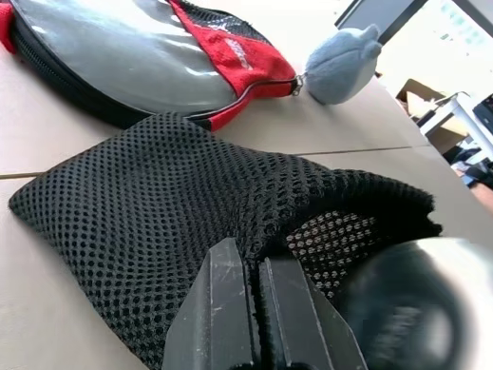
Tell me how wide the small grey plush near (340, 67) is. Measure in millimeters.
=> 87 millimeters
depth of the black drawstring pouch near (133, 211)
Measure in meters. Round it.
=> 0.15 meters
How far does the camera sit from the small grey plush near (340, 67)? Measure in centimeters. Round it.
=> 37 centimeters
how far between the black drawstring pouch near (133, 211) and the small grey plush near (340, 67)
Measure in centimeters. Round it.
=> 31 centimeters
